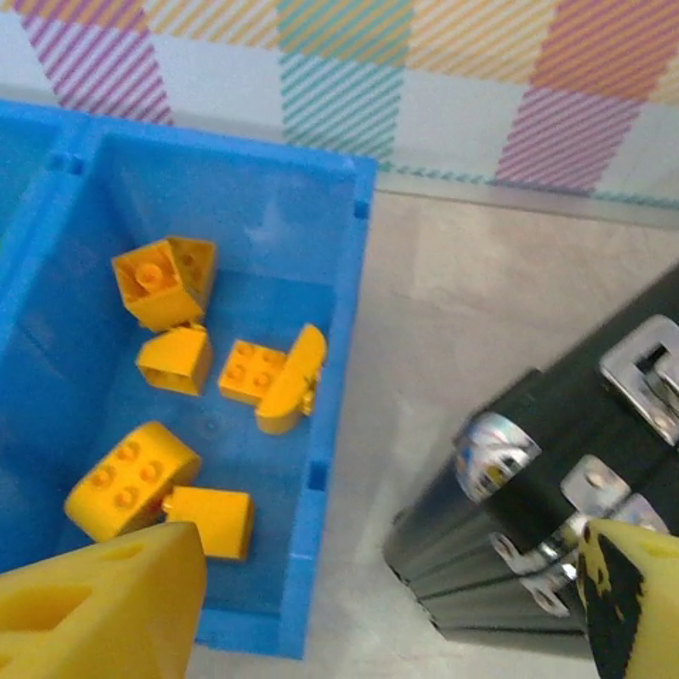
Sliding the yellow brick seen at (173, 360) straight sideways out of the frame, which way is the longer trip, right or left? right
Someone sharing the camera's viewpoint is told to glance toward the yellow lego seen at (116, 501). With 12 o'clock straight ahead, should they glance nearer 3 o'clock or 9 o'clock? 9 o'clock
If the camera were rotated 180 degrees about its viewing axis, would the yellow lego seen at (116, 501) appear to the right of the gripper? yes
